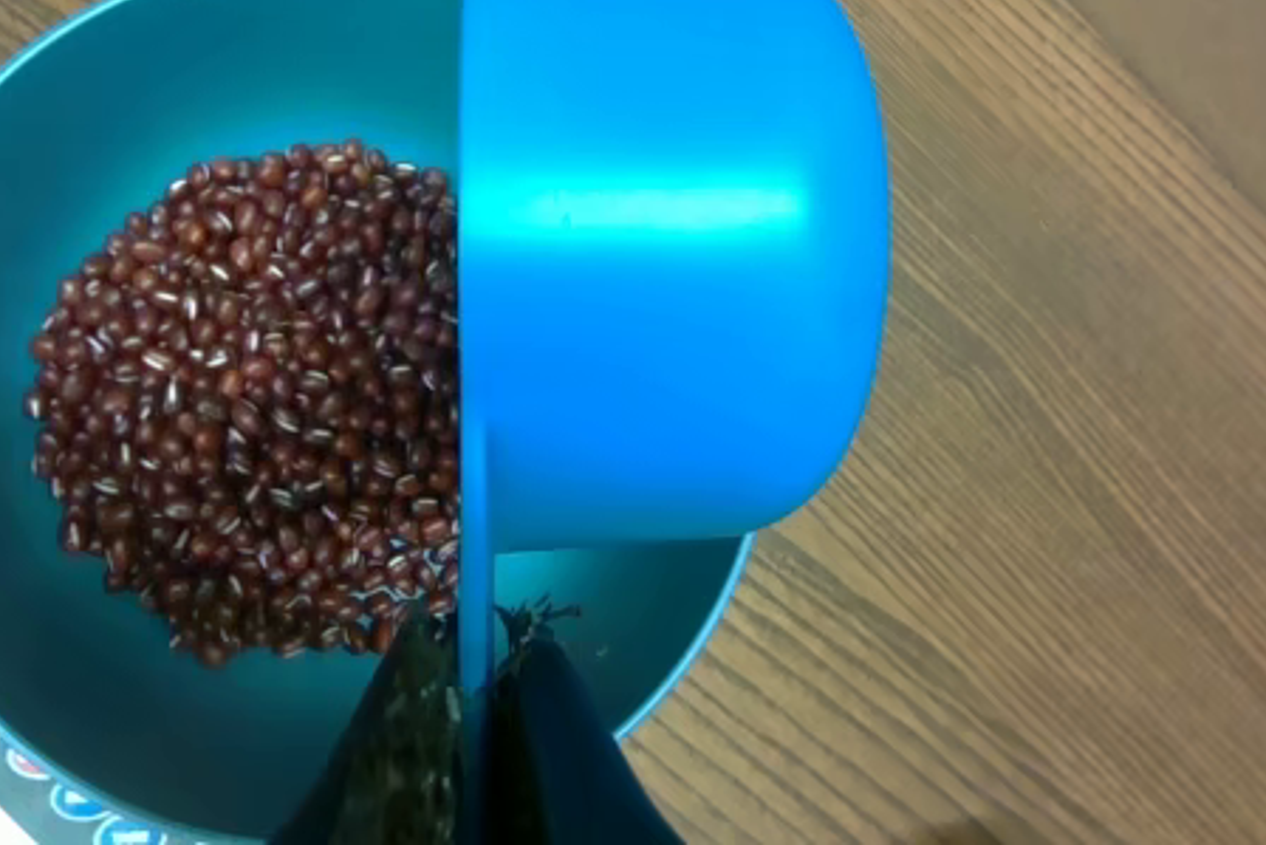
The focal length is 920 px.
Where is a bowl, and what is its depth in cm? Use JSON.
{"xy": [267, 52], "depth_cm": 20.0}
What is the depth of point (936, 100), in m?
0.351
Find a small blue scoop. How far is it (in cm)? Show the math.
Location: (673, 204)
Edge pixels: (462, 306), (883, 306)
Apparent span = 883 - 462 = 421 px
Real span: about 4.6 cm
Depth = focal length * real span / apparent span = 920 * 4.6 / 421 = 10.1 cm
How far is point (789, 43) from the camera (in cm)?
9.9
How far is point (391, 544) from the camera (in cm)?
21.3
